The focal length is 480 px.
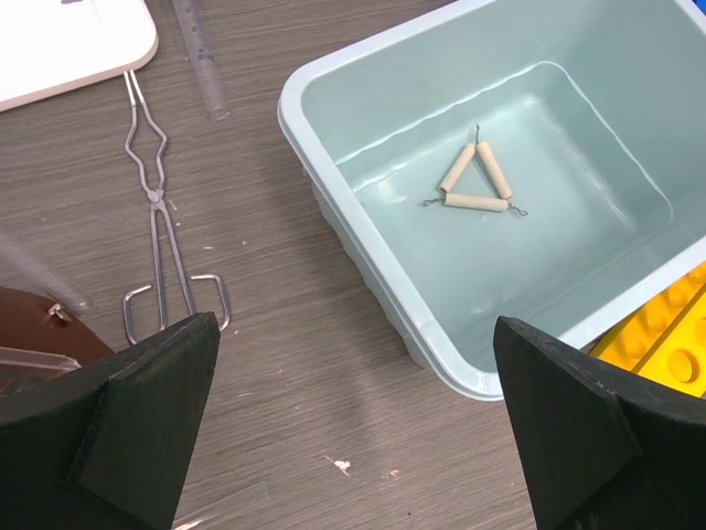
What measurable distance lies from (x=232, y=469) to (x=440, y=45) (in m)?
0.326

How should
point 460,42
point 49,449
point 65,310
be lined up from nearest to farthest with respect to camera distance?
point 49,449
point 460,42
point 65,310

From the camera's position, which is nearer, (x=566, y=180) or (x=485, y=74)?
(x=485, y=74)

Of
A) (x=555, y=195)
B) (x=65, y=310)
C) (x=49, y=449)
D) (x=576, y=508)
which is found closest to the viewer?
(x=49, y=449)

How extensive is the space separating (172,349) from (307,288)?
0.269m

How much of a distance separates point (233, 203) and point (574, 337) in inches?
11.03

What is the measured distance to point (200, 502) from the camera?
1.094 ft

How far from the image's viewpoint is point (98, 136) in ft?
1.331

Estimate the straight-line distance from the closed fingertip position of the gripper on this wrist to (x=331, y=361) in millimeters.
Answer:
228

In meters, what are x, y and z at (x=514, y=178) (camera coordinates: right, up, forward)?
(0.146, 0.078, 0.425)

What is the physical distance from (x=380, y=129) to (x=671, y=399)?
0.313 m

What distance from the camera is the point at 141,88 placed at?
0.422 m

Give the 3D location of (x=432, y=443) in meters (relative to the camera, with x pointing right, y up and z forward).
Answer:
(0.061, -0.135, 0.359)

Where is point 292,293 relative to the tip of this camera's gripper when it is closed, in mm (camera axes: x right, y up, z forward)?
(-48, -4, 233)

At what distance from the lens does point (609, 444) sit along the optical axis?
80 mm

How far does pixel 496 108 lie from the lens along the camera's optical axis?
17.19 inches

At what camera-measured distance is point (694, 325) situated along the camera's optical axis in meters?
0.306

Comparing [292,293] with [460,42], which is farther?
[292,293]

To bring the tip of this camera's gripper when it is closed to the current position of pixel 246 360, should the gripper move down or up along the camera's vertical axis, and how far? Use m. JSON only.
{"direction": "down", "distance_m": 0.054}

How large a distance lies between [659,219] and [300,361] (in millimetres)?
322

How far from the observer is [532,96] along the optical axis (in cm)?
44.6

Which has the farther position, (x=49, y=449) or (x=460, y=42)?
(x=460, y=42)

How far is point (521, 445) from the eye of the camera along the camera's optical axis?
0.124 m

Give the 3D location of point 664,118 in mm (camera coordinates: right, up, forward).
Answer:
(241, 113, 360)

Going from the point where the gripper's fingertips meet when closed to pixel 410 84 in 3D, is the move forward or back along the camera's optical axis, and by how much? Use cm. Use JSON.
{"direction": "forward", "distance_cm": 18.3}

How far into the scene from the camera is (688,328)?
305mm

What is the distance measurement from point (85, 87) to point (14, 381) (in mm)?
270
